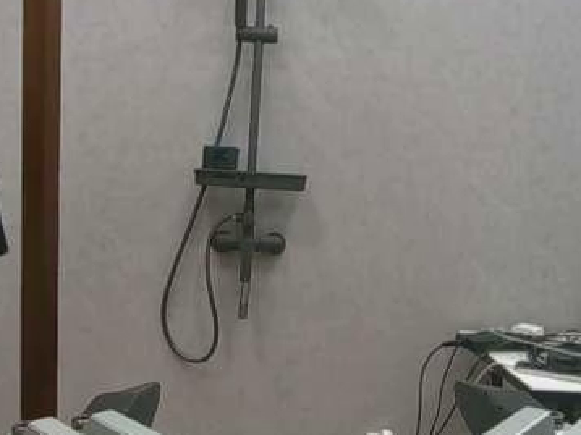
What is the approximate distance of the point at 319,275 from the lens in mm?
1687

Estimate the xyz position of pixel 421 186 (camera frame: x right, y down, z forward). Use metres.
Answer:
(0.343, -0.080, 1.686)

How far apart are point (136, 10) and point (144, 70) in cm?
15.2

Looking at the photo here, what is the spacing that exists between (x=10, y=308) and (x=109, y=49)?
0.721 m

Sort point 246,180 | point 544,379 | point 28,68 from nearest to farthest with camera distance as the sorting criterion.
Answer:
1. point 28,68
2. point 544,379
3. point 246,180

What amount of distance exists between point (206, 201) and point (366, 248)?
438 millimetres

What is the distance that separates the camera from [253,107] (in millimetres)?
1604

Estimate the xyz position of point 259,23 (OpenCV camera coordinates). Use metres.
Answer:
(-0.077, -0.479, 1.595)

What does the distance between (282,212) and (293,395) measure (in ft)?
1.617

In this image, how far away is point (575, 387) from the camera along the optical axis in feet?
3.953

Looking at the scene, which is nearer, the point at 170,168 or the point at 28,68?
the point at 28,68

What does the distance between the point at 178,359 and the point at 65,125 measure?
0.682 meters

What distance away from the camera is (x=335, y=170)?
167.6 centimetres

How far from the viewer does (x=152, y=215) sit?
1663 mm

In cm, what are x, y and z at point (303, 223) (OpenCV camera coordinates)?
(3.3, 1.8, 167.9)

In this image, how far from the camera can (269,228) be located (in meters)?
1.677

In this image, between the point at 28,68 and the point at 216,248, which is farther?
the point at 216,248

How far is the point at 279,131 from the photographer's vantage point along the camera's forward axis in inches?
65.63

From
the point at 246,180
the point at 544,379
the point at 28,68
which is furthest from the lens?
the point at 246,180

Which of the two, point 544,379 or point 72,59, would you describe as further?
point 72,59

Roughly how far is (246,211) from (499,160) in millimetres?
675

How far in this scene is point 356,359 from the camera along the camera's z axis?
1700mm

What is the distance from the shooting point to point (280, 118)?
166.6 centimetres
